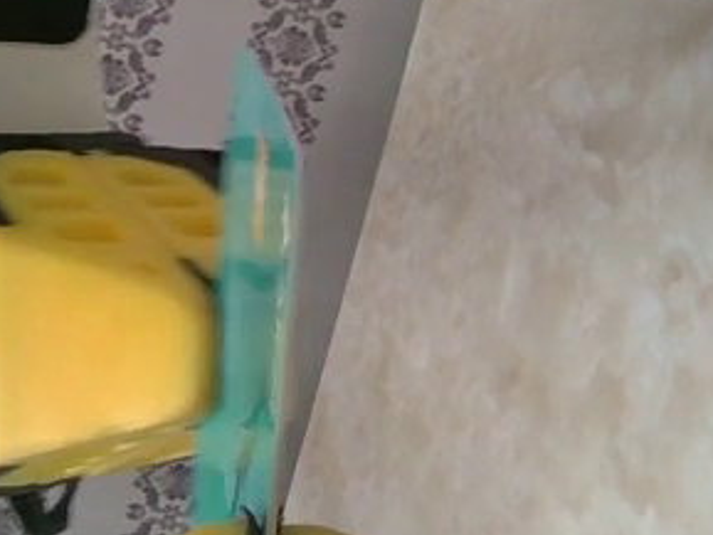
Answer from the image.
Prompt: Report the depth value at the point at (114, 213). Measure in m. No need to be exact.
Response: 0.14

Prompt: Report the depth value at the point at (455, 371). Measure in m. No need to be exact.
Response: 0.51

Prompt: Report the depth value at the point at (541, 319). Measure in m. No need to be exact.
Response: 0.44

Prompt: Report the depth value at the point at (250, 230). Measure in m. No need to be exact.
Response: 0.08

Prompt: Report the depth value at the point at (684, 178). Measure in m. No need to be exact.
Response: 0.37

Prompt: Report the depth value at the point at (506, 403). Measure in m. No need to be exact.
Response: 0.45

